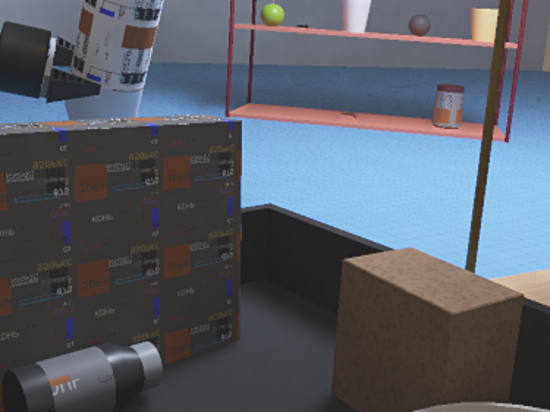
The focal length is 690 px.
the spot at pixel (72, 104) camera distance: 70.8 cm.
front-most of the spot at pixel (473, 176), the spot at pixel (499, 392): The spot at pixel (499, 392).
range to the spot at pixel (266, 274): 68.2 cm.
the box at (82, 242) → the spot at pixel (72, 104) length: 30.6 cm.
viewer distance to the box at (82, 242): 44.3 cm.
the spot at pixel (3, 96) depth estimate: 186.6 cm.
